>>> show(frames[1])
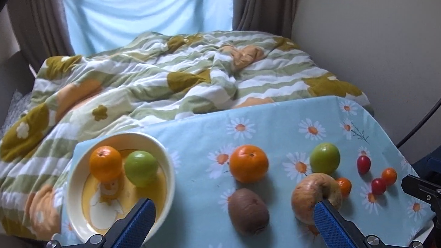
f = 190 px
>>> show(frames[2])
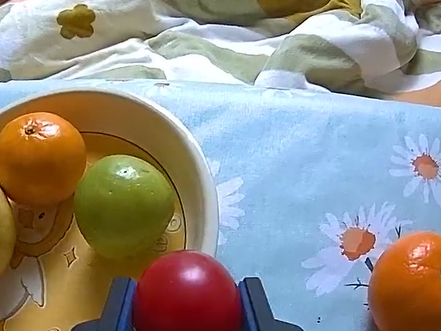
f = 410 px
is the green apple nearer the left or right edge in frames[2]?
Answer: left
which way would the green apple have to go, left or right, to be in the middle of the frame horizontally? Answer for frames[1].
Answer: left
